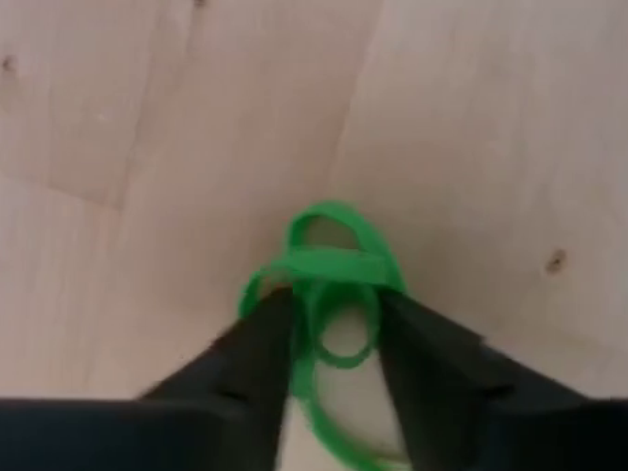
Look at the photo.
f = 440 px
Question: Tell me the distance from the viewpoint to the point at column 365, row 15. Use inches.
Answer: About 3.6in.

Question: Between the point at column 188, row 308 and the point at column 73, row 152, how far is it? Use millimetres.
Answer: About 45mm.

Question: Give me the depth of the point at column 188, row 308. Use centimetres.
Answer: About 10.5cm.

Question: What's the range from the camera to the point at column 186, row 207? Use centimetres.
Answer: About 10.1cm.

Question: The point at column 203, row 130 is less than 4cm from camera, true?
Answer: No.

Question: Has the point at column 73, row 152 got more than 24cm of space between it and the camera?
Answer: No.

